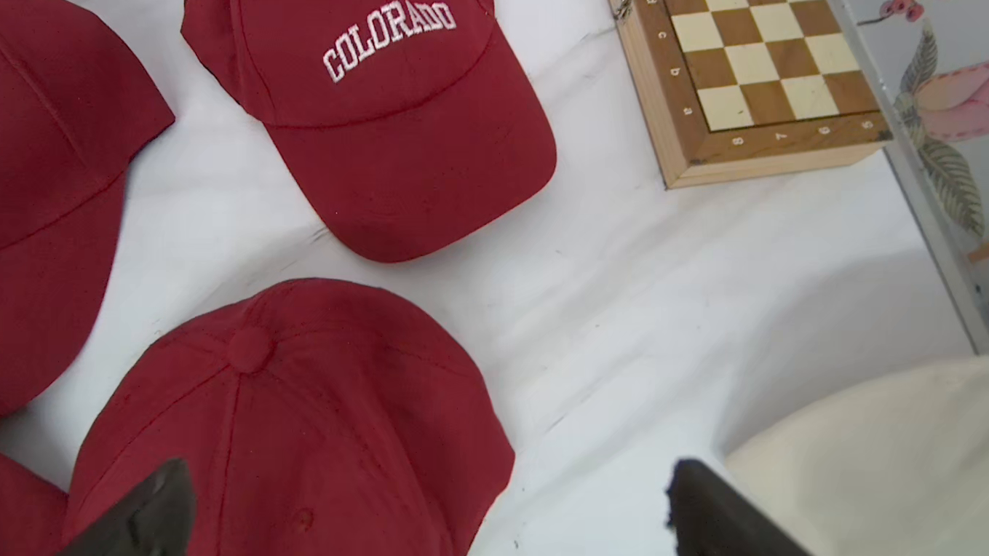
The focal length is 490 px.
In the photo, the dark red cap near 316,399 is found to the left of the gripper.
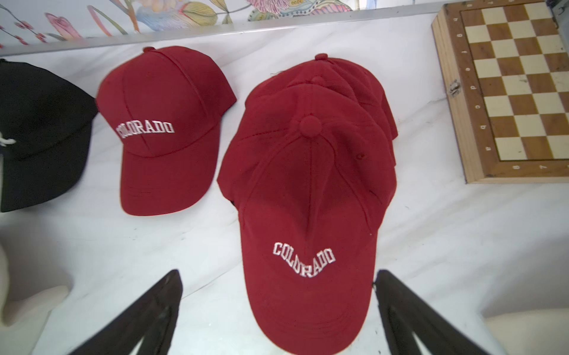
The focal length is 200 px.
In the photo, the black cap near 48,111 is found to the left of the gripper.
